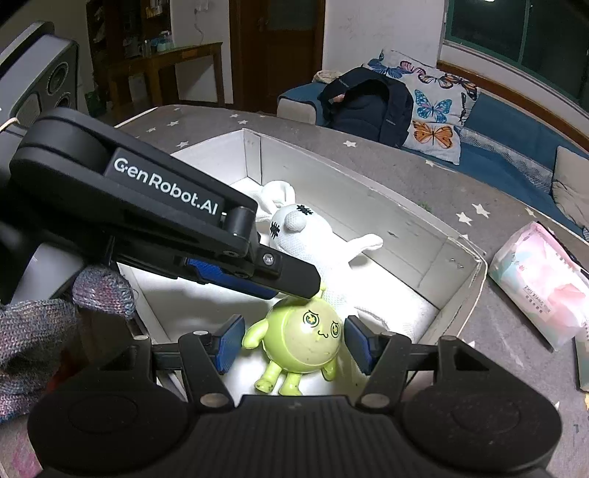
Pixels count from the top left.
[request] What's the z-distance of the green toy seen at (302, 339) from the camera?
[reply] 12.7 cm
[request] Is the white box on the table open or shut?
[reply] open
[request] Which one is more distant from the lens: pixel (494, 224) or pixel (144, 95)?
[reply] pixel (144, 95)
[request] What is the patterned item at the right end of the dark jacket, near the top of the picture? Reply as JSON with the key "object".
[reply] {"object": "pillow with butterflies"}
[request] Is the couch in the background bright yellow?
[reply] No, the couch is blue.
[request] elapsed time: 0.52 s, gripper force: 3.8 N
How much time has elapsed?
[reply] 0.52 s
